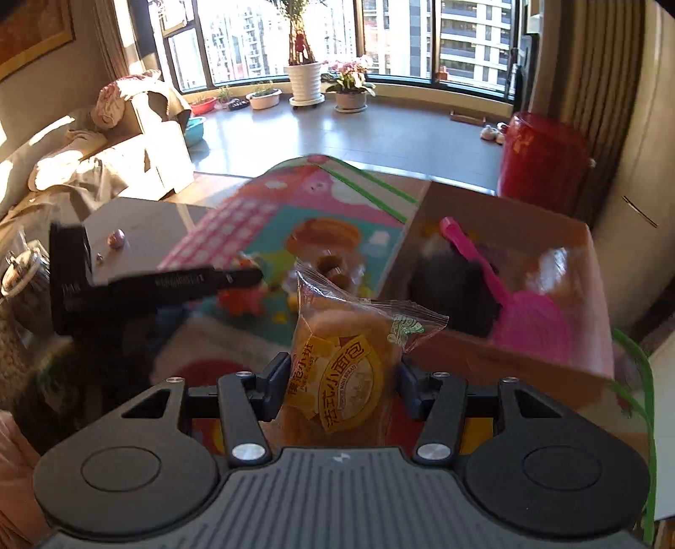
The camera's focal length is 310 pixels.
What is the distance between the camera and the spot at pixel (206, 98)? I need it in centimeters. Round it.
294 cm
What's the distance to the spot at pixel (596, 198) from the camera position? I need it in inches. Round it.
28 in
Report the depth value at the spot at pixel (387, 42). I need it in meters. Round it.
2.09 m
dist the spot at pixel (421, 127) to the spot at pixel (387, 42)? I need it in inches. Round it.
39 in
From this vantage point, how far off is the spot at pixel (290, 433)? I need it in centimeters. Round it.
11 cm
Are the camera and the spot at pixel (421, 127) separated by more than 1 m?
Yes
